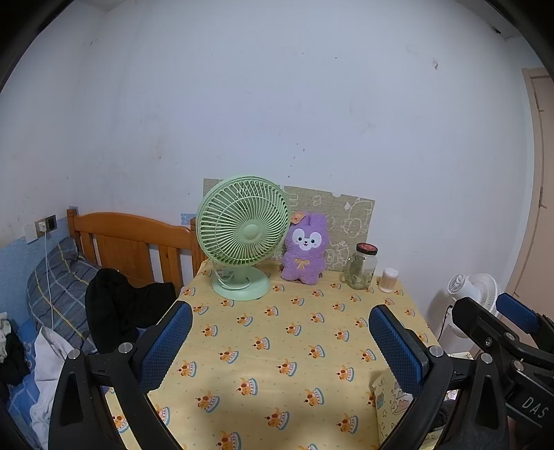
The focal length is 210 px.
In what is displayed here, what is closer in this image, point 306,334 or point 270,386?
point 270,386

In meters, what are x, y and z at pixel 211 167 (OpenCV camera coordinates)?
(-0.234, -0.258, 0.675)

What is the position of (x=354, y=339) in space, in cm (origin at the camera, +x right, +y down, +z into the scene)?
(17.6, 22.9, 44.2)

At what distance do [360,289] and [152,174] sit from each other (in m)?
0.868

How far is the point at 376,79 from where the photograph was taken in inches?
20.48

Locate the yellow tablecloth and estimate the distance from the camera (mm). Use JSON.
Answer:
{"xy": [277, 332], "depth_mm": 453}

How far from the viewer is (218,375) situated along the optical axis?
0.323 meters

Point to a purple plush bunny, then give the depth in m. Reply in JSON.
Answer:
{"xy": [305, 251], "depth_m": 0.642}

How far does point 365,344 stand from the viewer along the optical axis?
1.393 ft

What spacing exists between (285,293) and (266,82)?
684 millimetres

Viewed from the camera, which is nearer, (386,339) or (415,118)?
(386,339)

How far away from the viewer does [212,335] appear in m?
0.414

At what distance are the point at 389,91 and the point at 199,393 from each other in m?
0.975

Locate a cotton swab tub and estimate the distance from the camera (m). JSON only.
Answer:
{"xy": [389, 279], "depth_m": 0.632}

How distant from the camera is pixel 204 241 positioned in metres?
0.436

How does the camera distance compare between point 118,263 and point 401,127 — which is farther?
point 118,263

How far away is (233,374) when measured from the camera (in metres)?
0.332

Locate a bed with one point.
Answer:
(59, 294)

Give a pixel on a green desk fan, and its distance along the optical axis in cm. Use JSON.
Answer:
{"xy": [242, 235], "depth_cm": 44.2}

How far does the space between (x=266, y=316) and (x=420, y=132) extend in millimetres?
793

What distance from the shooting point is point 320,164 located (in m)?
0.649

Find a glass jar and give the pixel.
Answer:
(362,267)

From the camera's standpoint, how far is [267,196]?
0.446 m
